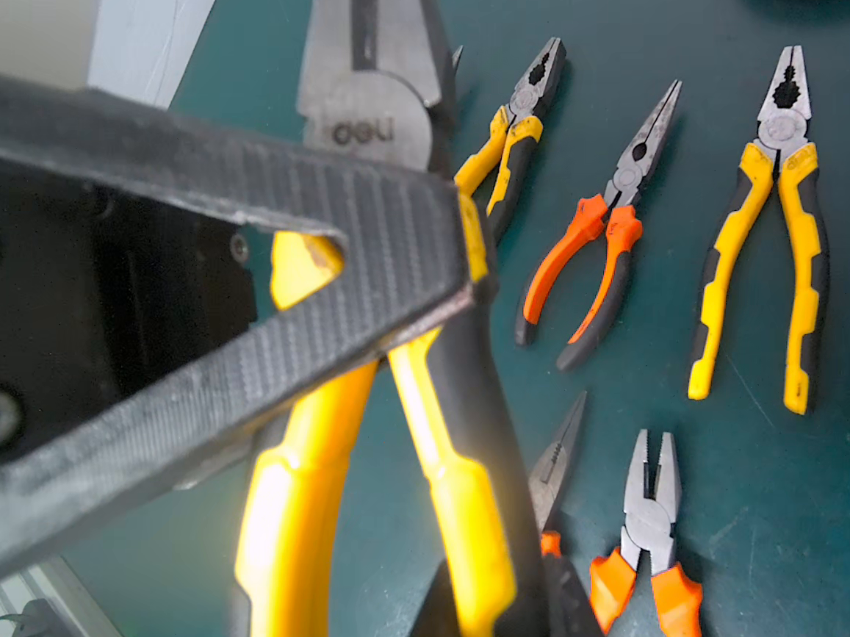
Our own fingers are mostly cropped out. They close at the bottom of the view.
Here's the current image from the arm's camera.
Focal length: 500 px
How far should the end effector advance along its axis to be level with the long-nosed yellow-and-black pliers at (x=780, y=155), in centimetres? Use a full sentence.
Looking down the gripper's axis, the fingertips are behind the long-nosed yellow-and-black pliers at (x=780, y=155) by 18.9cm.
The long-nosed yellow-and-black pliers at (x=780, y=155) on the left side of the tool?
no
